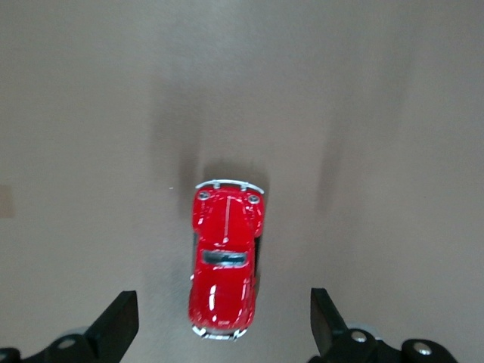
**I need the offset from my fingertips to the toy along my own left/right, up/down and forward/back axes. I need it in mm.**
left: 2mm, up: 17mm, forward: 14mm

